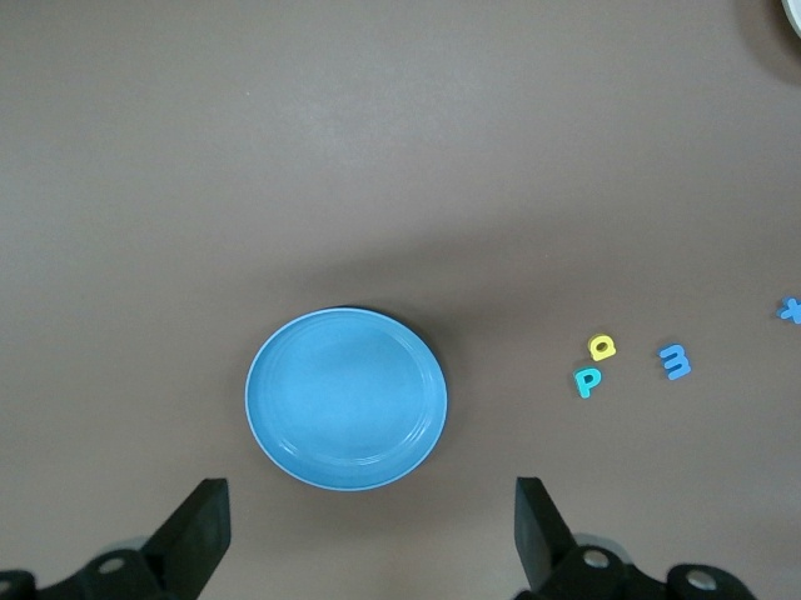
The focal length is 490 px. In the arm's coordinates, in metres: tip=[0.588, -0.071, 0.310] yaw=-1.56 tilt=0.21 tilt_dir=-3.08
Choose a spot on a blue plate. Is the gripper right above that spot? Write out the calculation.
Blue plate: at (347, 396)
Where the gripper would land: (388, 274)
Gap right in the picture ≈ -0.046 m
Gap up in the picture ≈ -0.124 m
Picture right, in the arm's axes = (cos(yaw), sin(yaw)) = (cos(-1.56), sin(-1.56)) = (0.011, -1.000)
Picture up, in the arm's axes = (-sin(yaw), cos(yaw)) = (1.000, 0.011)
Move = gap right × picture right + gap up × picture up = -0.046 × (0.011, -1.000) + (-0.124) × (1.000, 0.011) = (-0.125, 0.045) m
Target = tip + move = (0.588, -0.071) + (-0.125, 0.045) = (0.463, -0.026) m
Length of the move = √((-0.125)² + 0.045²) = 0.133 m
Lined up (within 0.02 m)? 0.133 ≥ 0.02, so no
